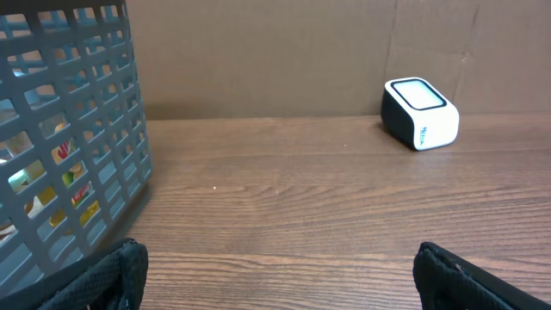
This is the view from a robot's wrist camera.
Q: Along the hand's up/down axis, how far is the grey basket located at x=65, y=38 from the gripper's pointing line? Reply in plain English.
A: Offset is 5.9 cm up.
Q: What side-to-side motion aligns the claw with the grey basket? Reply in plain English.
A: Roughly 16.6 cm to the left for the grey basket.
Q: How far must the end effector move forward until its tips are level with the grey basket? Reply in plain English.
A: Still 16.5 cm.
